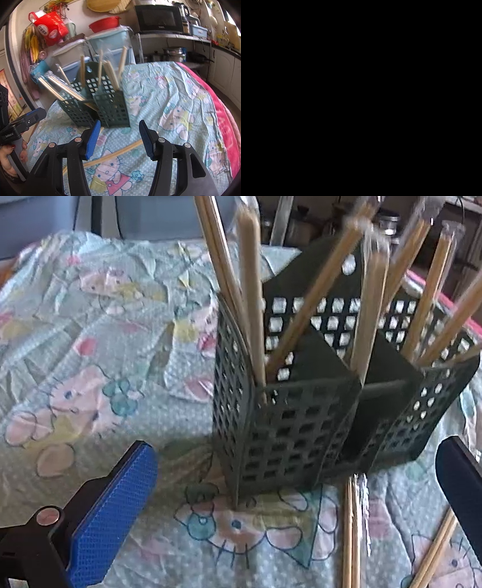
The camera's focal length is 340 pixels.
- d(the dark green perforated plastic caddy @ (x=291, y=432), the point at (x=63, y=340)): 26.7cm
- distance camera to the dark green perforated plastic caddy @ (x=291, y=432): 19.4cm
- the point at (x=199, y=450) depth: 25.8cm
